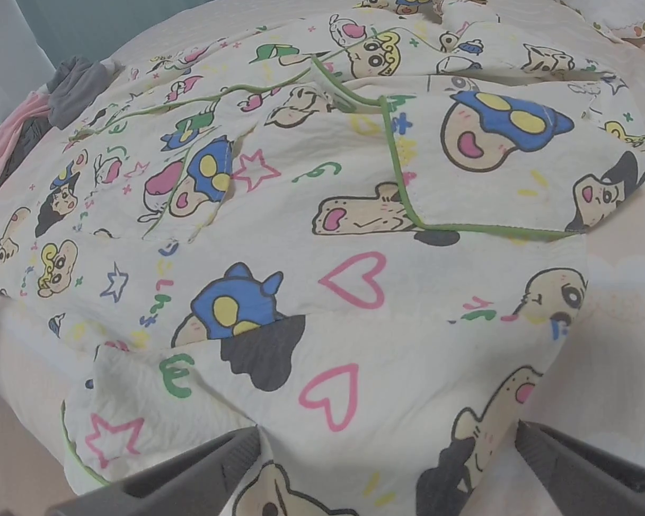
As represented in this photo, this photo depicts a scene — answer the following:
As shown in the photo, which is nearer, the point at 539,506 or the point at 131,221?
the point at 539,506

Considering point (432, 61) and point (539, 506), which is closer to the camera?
point (539, 506)

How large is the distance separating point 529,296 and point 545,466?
0.182 feet

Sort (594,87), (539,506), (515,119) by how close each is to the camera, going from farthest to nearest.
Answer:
(594,87), (515,119), (539,506)

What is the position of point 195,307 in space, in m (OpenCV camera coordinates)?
(-0.052, 0.018, 0.107)

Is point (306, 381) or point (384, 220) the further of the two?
point (384, 220)

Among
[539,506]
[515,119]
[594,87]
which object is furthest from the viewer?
[594,87]

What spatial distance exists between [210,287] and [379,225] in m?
0.071

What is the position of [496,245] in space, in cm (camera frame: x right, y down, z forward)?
(6.6, -0.6, 9.2)

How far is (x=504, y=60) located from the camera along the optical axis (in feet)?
0.478

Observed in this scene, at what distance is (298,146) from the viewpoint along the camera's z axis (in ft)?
0.440

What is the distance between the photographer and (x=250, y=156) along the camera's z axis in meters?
0.143

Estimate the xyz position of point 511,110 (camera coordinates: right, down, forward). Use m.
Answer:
(0.072, -0.063, 0.088)

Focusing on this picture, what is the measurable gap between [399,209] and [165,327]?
0.349 ft

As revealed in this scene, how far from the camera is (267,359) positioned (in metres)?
0.089

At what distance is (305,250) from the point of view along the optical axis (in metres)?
0.105

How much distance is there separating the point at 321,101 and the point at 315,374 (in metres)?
0.129

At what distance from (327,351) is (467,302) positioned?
0.049 meters

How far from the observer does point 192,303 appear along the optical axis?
0.357 feet

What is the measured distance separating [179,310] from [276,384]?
0.178 ft

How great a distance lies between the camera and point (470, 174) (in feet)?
0.321

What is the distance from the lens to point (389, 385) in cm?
7.2

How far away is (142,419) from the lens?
0.281 ft
